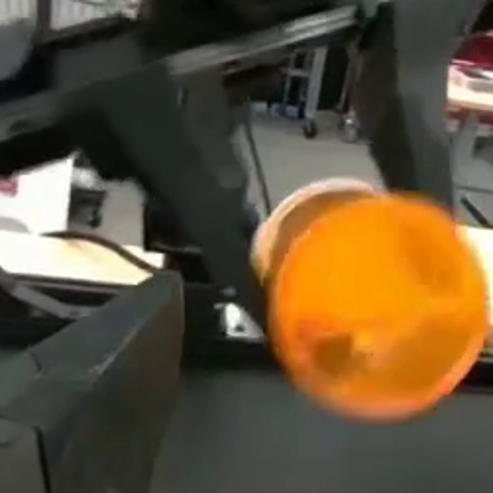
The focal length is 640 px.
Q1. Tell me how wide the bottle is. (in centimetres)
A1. 4.0 cm

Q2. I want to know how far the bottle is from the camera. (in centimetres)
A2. 11.6 cm

